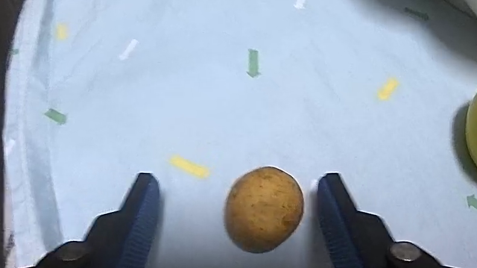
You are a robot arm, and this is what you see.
in the frame, does the blue cloth seen at (149, 15) sit left or right of the small round fruit seen at (263, 205)?
=> left
The blue cloth seen at (149, 15) remains still. In the picture, must the small round fruit seen at (263, 205) travel down or up to get to it?
=> up
If the robot picked up the blue cloth seen at (149, 15) and set it down at the small round fruit seen at (263, 205), would the object move farther from the camera or closer to the camera?
=> closer
Can you confirm whether the small round fruit seen at (263, 205) is narrower than 1.7 cm? (yes/no)
=> no
